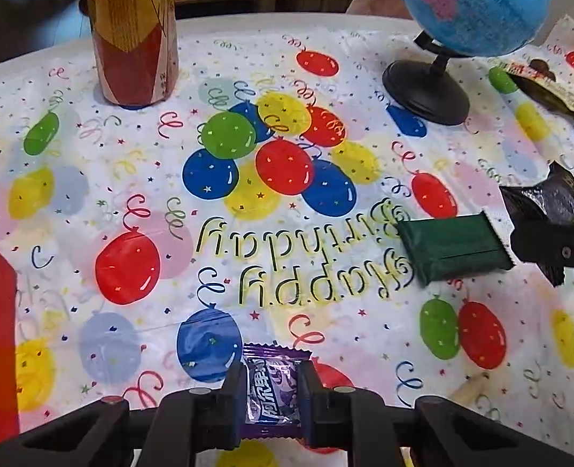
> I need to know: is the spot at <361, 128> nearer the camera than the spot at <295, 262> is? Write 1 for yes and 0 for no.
0
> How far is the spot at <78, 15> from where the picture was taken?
About 69.0 inches.
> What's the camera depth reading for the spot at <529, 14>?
It's roughly 9.4 inches from the lens.
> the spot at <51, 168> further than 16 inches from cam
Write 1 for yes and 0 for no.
0
